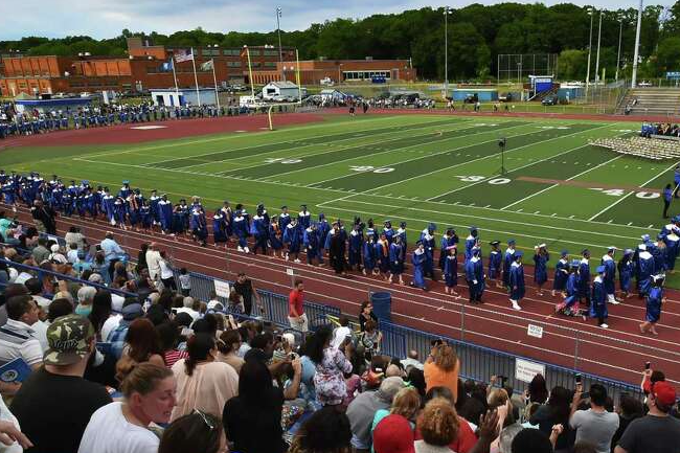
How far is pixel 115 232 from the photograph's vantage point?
2656 cm

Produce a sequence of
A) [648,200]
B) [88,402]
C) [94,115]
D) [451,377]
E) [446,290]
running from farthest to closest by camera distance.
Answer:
[94,115], [648,200], [446,290], [451,377], [88,402]

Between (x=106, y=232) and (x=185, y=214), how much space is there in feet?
12.1

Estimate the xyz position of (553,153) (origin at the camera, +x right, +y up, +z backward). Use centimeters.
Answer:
(1448, 496, -4023)

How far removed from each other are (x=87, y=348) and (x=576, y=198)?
26.8m

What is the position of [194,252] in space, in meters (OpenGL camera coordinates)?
(-5.15, -1.01, -23.21)

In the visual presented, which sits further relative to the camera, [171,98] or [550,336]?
[171,98]

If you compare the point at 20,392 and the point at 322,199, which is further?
the point at 322,199

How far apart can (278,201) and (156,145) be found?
24.3 meters

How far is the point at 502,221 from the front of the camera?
24736 millimetres

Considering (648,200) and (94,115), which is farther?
(94,115)

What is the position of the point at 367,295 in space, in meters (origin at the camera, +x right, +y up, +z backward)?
(0.85, -2.04, -17.88)

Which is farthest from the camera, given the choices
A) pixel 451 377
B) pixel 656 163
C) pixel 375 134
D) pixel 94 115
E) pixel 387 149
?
pixel 94 115

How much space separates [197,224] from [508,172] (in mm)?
18228

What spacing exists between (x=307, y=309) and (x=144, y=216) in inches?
560

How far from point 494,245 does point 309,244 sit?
6.52 metres

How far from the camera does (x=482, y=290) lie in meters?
16.9

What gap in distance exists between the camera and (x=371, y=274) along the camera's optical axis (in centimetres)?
1989

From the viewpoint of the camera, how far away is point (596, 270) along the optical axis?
18325mm

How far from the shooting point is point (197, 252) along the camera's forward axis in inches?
914

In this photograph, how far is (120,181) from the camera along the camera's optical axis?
36.7m

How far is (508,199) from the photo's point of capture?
28.2 meters

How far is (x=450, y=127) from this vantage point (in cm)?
5751
